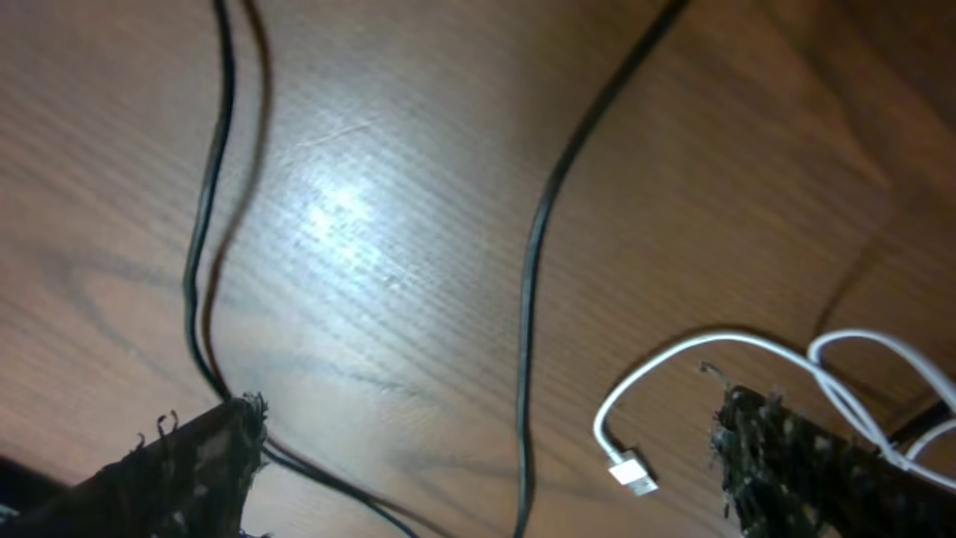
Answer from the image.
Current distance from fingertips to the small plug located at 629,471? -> About 17.0 cm
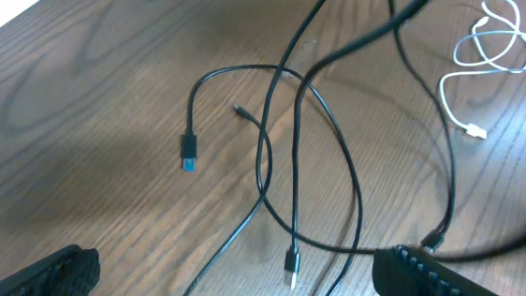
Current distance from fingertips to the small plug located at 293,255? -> About 23.8 cm
